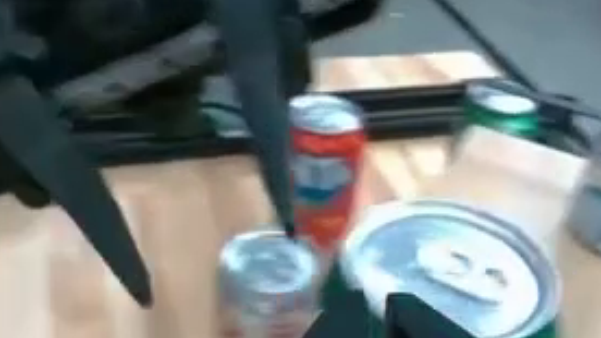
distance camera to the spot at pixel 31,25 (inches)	9.1
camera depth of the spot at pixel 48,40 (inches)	9.2
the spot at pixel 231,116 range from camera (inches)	27.0
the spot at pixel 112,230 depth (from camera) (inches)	8.2
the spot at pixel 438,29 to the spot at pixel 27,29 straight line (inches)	116.4
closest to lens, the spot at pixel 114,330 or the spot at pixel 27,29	spot at pixel 27,29
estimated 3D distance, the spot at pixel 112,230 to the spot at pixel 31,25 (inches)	2.9
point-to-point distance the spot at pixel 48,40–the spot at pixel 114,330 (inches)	12.2
